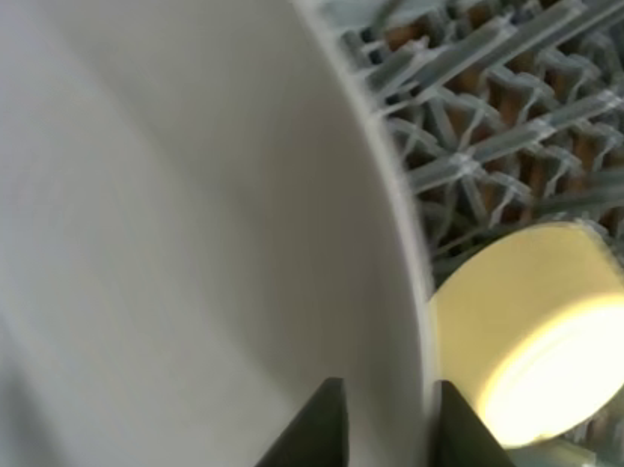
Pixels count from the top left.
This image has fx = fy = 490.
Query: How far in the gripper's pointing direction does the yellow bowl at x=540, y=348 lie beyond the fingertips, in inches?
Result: 3.7
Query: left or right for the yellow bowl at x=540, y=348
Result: right
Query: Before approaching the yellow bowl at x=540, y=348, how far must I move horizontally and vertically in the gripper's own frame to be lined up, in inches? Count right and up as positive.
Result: (2.6, -2.5)
